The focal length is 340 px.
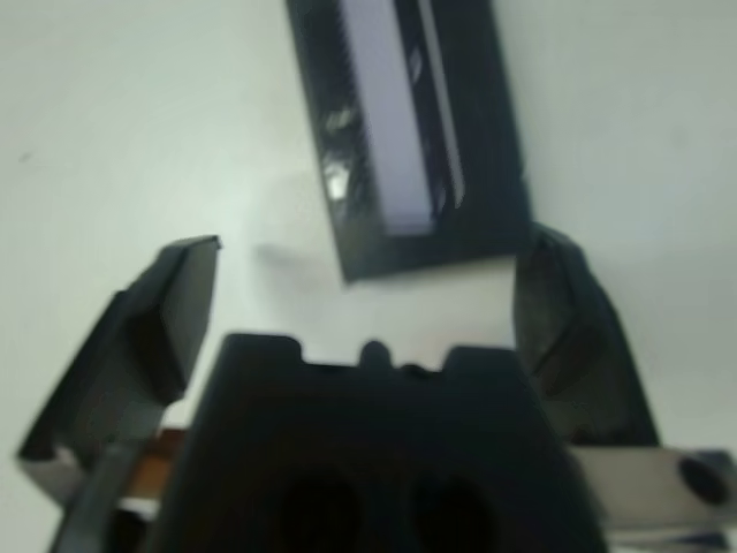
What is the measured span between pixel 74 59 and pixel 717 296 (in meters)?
0.23

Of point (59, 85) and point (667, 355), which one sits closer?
point (667, 355)

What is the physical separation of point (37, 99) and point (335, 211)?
0.14m

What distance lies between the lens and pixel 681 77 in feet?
0.31

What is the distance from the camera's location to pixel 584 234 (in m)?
0.10

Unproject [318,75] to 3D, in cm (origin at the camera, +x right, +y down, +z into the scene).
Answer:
(-0.8, -5.5, 9.3)

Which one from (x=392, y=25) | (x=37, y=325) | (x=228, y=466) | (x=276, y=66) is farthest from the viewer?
(x=37, y=325)

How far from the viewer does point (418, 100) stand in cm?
8.9

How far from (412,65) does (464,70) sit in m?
0.01

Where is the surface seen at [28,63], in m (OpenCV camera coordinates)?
(-0.130, -0.087, 0.132)

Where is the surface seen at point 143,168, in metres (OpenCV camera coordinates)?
(-0.077, -0.041, 0.127)

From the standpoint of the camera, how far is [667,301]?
9.9 cm

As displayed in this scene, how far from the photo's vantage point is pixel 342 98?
0.303 feet

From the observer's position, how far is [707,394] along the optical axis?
3.89 inches

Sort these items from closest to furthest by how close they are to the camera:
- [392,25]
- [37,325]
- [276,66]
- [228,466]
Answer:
1. [228,466]
2. [392,25]
3. [276,66]
4. [37,325]

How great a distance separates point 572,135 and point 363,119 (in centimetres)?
6.3

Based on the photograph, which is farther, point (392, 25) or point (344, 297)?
point (344, 297)

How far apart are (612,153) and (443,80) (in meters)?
0.06

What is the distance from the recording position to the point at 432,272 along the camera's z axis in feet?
0.36

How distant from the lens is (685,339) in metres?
0.10

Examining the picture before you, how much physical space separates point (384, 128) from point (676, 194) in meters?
0.09

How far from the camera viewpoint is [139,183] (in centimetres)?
12.8
